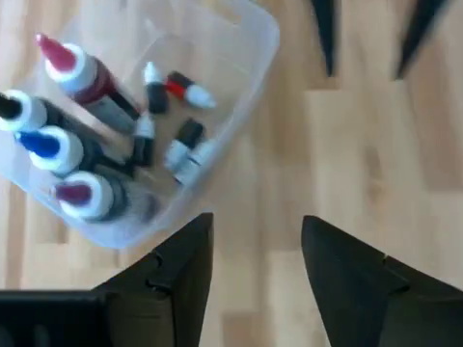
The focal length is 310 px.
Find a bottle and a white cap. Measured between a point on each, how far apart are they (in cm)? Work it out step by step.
Bottle: pixel (82, 76), depth ~ 20.0 cm
White cap: pixel (61, 164), depth ~ 18.8 cm
Difference in the image plane ~ 5.7 cm
Depth difference = 20.0 - 18.8 = 1.2 cm
Straight-line distance = sqrt(difference in the image plane**2 + depth difference**2) = sqrt(5.7**2 + 1.2**2) = 5.8 cm
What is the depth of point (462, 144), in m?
0.267
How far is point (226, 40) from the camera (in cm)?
30.2
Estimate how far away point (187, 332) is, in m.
0.073
